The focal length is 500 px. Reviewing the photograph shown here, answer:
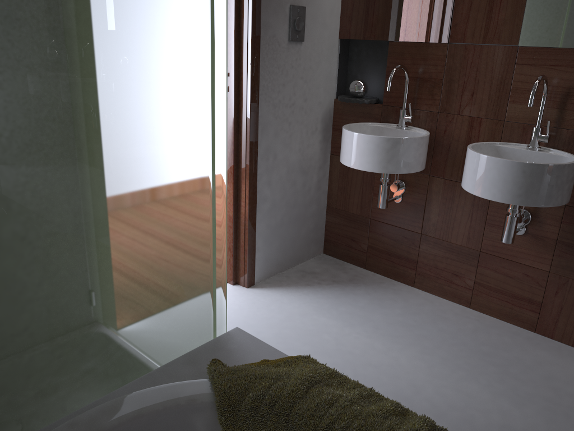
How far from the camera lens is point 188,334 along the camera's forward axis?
134 cm

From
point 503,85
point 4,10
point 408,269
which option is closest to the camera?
point 4,10

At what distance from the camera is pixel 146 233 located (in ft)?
3.78

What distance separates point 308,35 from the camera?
2.51 m

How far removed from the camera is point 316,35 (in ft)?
8.39

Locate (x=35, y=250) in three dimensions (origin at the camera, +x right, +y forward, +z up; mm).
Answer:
(-490, 966, -68)

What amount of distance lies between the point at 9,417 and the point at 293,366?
0.63 m

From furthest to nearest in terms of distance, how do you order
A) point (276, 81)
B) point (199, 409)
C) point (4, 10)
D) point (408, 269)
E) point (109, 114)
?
1. point (408, 269)
2. point (276, 81)
3. point (199, 409)
4. point (109, 114)
5. point (4, 10)

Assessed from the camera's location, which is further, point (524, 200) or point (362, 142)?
point (362, 142)

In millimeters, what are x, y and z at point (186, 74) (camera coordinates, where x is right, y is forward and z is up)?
(-227, 1128, 320)

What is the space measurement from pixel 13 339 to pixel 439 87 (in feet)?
6.84

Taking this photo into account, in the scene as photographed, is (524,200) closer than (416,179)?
Yes

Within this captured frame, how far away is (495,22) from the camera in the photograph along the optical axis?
7.08 ft

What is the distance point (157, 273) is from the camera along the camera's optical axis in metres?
1.21

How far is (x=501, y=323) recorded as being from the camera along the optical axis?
242cm

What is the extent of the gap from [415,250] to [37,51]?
7.14ft

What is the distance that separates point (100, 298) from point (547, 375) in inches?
71.7

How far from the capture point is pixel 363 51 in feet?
9.01

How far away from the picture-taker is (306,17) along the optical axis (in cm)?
247

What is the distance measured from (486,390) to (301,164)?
1.43 m

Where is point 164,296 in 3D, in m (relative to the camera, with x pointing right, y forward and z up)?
(-0.31, 1.24, -0.20)

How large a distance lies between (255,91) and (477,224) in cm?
124

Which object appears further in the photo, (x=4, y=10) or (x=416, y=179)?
(x=416, y=179)
